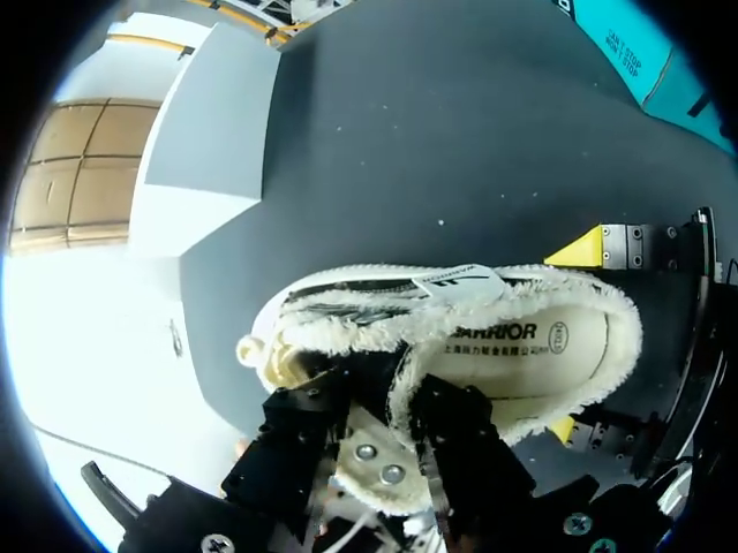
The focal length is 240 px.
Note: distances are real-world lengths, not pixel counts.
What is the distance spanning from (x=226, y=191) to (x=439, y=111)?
0.213m

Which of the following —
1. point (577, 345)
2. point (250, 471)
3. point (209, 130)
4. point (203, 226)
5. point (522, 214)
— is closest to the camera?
point (250, 471)

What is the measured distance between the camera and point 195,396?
100.7 centimetres

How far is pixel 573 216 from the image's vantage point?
0.108 meters

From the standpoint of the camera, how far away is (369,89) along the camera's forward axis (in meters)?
0.170

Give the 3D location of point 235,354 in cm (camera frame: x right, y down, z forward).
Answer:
(-20.2, 10.3, 30.0)

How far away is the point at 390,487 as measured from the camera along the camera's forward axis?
7.5 centimetres

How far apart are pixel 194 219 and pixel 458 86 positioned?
324mm

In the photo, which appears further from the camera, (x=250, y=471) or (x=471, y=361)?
(x=471, y=361)

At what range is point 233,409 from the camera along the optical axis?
0.340m

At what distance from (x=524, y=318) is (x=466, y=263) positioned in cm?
5.1

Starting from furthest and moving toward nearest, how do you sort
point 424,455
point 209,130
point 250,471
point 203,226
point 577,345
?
1. point 203,226
2. point 209,130
3. point 577,345
4. point 424,455
5. point 250,471

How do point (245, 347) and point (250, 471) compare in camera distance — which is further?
point (245, 347)

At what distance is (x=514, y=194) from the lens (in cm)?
12.7

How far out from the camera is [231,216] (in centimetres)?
26.9

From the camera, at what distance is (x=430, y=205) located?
155mm

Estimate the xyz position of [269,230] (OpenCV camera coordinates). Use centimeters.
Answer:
(-11.3, -5.5, 23.8)

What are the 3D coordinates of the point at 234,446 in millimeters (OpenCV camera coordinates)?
(-939, 1088, 1145)

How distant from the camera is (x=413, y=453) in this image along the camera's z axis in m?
0.091

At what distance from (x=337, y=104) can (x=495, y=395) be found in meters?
0.268

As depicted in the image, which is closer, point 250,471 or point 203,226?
point 250,471

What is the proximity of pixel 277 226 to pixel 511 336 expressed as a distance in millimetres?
227

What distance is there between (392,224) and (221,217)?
0.779 ft
